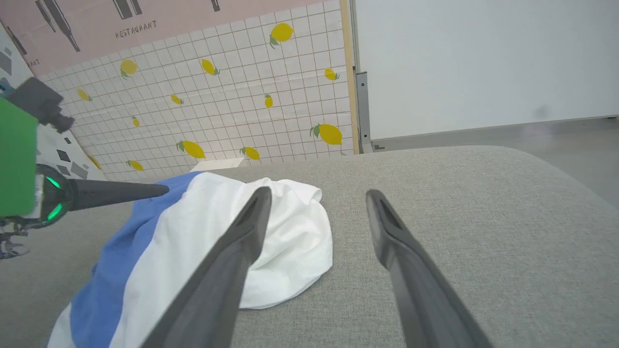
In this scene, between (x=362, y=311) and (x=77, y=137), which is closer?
(x=362, y=311)

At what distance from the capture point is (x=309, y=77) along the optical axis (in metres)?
0.82

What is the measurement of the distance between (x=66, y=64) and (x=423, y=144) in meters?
1.53

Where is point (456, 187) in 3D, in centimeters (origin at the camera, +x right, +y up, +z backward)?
(18.0, -1.8, -28.9)

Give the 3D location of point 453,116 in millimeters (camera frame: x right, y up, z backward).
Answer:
(619, 242, -1008)

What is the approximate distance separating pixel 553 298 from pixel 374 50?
942mm

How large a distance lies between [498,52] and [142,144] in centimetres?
151.0

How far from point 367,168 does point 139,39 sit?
949 mm

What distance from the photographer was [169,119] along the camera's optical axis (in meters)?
0.98

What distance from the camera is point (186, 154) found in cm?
106.4

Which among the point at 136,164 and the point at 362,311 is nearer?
the point at 362,311

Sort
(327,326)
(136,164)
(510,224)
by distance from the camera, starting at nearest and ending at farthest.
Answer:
1. (327,326)
2. (510,224)
3. (136,164)

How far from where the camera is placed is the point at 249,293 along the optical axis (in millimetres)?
209

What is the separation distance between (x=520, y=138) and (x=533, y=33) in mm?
431

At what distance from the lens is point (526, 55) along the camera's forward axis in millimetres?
850

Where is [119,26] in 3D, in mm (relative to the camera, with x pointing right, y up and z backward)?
(-662, 513, -801)

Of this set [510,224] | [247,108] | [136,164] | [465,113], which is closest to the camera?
[510,224]

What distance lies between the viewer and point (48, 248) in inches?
12.79

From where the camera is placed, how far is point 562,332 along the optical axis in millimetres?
147

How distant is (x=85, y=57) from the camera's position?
87.4 centimetres

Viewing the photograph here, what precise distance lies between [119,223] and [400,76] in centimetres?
100.3

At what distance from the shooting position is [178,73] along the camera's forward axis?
0.87 meters
